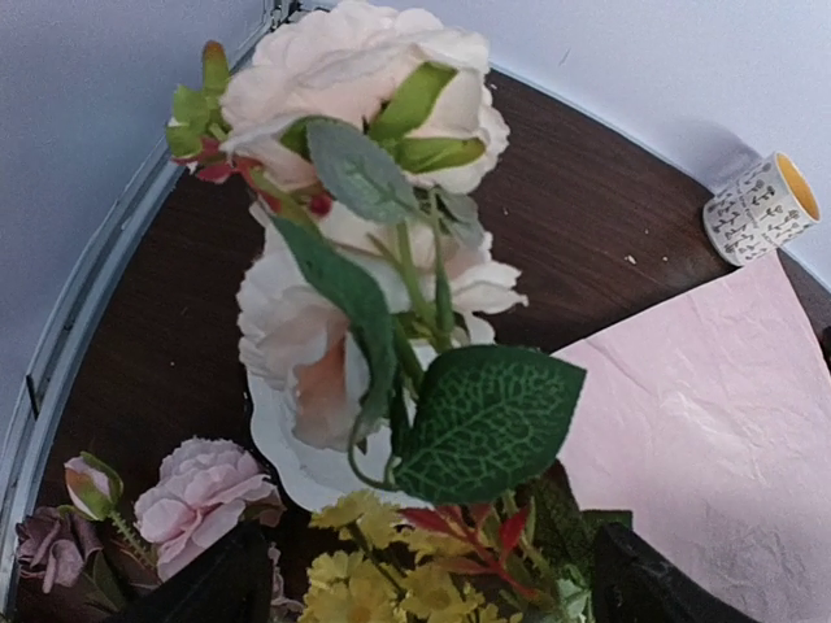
Hit the mug sideways toward the farthest side edge of the frame. Which way is that, right or left?
=> Left.
Should a person facing the camera turn right to look at the mug?
=> No.
